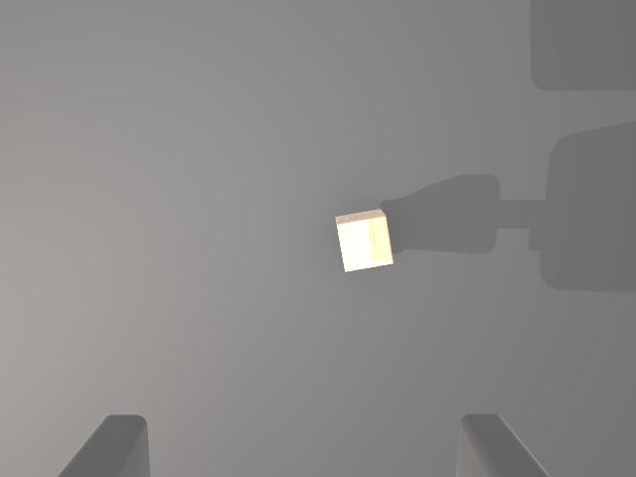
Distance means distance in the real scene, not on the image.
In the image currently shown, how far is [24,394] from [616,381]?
0.41 meters

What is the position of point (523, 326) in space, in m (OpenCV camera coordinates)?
(0.140, 0.060, 0.355)

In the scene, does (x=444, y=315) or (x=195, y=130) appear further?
(x=444, y=315)

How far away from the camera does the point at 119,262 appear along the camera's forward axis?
34.5cm

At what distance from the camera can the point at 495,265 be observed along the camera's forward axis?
34.6cm

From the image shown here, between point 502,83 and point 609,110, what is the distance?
70 millimetres

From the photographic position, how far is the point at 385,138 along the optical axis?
1.079 ft

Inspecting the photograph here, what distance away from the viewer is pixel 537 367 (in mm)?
361

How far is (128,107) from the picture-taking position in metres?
0.33

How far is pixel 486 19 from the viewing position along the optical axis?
0.31 metres

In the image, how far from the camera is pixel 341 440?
37.2 cm

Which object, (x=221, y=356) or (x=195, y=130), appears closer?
(x=195, y=130)

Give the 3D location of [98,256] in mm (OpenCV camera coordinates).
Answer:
(-146, 12, 345)

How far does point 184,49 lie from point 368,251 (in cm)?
16.8

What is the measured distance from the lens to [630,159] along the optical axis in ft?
1.09

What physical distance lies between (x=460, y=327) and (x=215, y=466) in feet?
0.67
